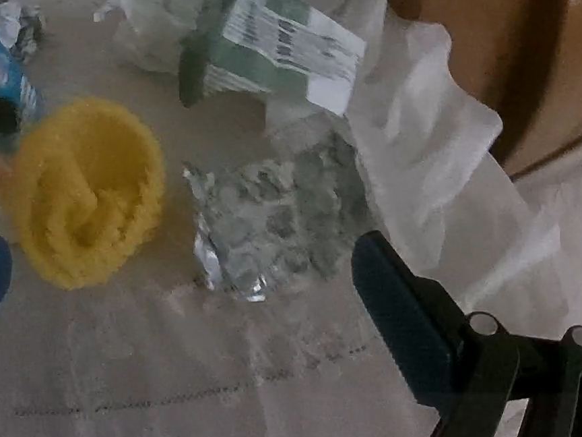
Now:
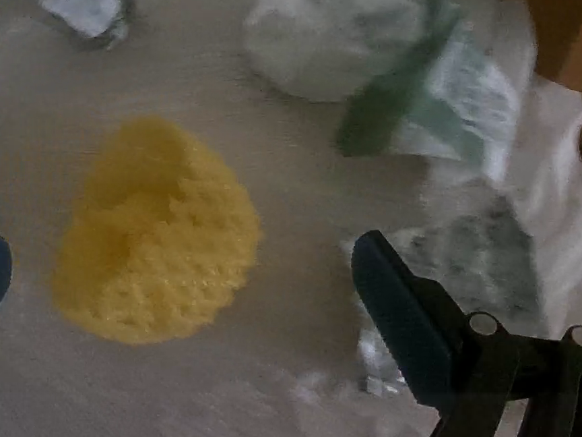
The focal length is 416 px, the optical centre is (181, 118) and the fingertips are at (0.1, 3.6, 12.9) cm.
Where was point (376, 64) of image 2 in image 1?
[193, 31]
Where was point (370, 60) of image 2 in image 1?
[197, 29]
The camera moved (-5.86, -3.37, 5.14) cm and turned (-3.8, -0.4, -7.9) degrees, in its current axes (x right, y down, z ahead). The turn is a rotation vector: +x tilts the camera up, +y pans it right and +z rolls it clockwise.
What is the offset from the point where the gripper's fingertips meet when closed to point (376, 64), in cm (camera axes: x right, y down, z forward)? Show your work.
In image 1: (193, 31)
Lens distortion: too large to triangulate
Depth by eye ≈ 13.9 cm
Right of the camera ≈ 7.1 cm
Down from the camera ≈ -2.0 cm
From the fingertips = (right, down, depth) − fingertips = (7.1, -2.0, 13.9) − (0.1, 3.6, 12.9) = (7.0, -5.6, 1.0) cm
Is that point where the fingertips would close? no
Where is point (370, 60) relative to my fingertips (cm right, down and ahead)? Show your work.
In image 1: (197, 29)
Lens distortion: too large to triangulate
Depth by eye ≈ 14.2 cm
Right of the camera ≈ 7.0 cm
Down from the camera ≈ -2.2 cm
From the fingertips = (right, down, depth) − fingertips = (7.0, -2.2, 14.2) − (0.1, 3.6, 12.9) = (6.9, -5.8, 1.3) cm
Is that point where the fingertips would close? no
